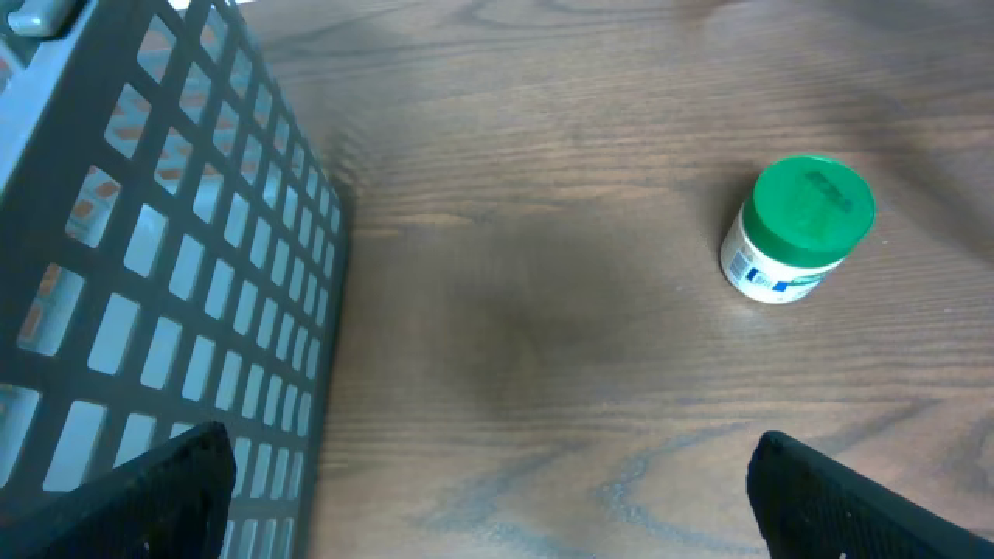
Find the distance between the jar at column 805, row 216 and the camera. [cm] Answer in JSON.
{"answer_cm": 28.8}
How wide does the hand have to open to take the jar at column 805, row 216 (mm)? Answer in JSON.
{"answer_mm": 62}
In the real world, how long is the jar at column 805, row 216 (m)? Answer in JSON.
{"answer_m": 0.099}
